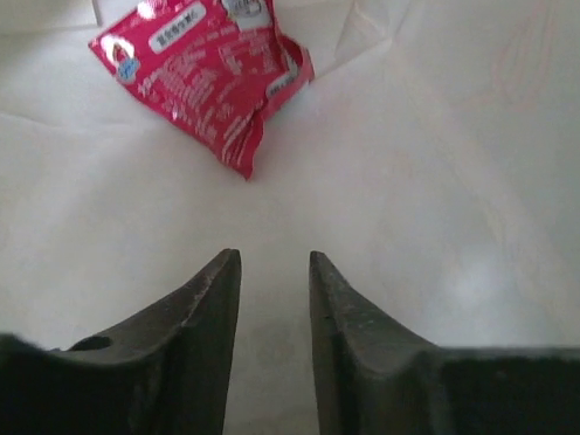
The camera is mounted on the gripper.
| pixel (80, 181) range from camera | 19.9 cm. |
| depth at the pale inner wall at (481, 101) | 23.5 cm. |
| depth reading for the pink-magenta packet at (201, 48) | 21.0 cm. |
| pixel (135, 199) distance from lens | 19.9 cm. |
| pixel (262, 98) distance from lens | 20.7 cm. |
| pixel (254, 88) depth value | 20.7 cm. |
